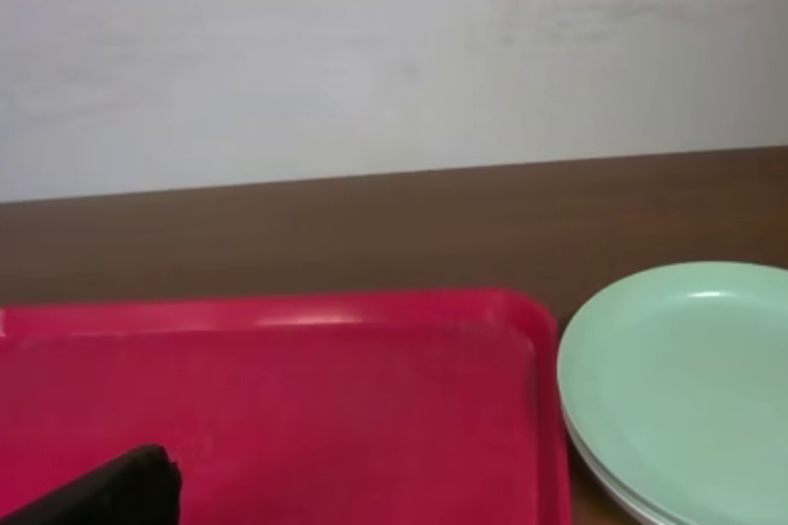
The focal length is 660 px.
fingertip plane to the red tray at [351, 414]: 8.1 inches
the red tray horizontal side vs hand: Left
